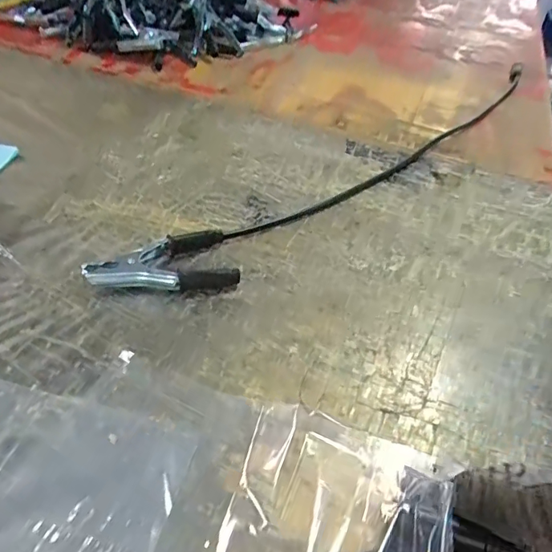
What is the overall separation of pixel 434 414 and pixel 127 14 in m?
0.95

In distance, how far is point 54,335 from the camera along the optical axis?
1.404ft

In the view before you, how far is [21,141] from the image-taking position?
67.3 centimetres

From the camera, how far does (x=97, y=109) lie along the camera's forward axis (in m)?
0.77

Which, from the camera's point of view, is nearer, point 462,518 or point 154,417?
point 462,518

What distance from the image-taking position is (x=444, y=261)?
0.55 meters

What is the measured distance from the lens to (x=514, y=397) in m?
0.42

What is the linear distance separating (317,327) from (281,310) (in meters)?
0.04

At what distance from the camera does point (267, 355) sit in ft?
1.43

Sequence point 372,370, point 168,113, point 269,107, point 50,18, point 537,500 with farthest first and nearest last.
point 50,18 > point 269,107 > point 168,113 > point 372,370 > point 537,500

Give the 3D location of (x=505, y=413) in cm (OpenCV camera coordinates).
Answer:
(19.4, 11.6, 40.8)

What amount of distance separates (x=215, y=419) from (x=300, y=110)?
0.67m

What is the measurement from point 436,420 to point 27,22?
1110 millimetres

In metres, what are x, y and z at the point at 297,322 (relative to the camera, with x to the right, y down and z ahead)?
(0.021, 0.045, 0.467)

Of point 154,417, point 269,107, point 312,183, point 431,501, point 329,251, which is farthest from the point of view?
point 269,107

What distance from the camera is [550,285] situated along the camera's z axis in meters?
0.54

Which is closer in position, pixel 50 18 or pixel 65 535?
pixel 65 535

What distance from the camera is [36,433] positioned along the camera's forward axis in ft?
1.19

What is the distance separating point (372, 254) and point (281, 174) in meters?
0.20

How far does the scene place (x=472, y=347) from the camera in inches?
18.03

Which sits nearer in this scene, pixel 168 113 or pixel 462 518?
pixel 462 518

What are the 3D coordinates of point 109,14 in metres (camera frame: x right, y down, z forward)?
(-0.334, -0.525, 0.971)

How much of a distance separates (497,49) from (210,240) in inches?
40.46
